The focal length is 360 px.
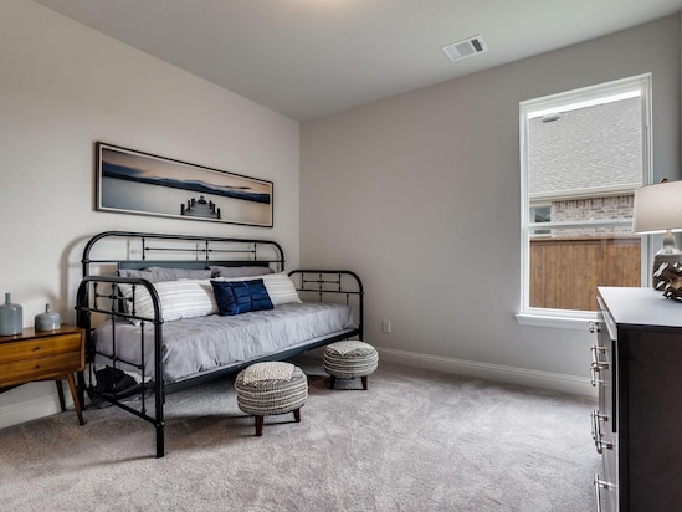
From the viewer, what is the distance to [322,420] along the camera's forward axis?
2.31 m

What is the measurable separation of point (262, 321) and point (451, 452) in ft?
4.95

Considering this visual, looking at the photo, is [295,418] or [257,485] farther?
[295,418]

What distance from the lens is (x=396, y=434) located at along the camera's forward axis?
6.94ft

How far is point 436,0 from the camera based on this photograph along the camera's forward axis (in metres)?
2.28

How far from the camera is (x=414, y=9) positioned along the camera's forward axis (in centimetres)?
237

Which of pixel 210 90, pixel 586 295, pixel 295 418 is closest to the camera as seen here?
pixel 295 418

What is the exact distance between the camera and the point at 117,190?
2853 mm

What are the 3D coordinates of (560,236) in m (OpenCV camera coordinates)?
(1.78, -0.15, 2.86)

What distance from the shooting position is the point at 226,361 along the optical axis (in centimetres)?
236

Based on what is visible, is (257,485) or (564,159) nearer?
(257,485)

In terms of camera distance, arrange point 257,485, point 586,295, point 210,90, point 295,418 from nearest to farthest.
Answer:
1. point 257,485
2. point 295,418
3. point 586,295
4. point 210,90

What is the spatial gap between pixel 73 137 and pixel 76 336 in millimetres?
1381

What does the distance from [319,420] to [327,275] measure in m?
2.00

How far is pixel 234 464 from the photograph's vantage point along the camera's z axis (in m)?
1.84

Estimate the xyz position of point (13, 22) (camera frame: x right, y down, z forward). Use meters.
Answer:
(-2.03, -1.44, 2.36)

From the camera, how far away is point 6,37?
2.34 meters

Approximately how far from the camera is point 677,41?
2357 mm

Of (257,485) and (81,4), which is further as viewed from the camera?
(81,4)

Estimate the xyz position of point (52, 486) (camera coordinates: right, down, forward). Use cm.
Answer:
(-129, 104, 169)

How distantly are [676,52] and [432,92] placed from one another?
1.74m

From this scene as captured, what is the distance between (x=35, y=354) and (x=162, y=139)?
72.5 inches

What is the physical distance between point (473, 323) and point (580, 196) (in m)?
1.33
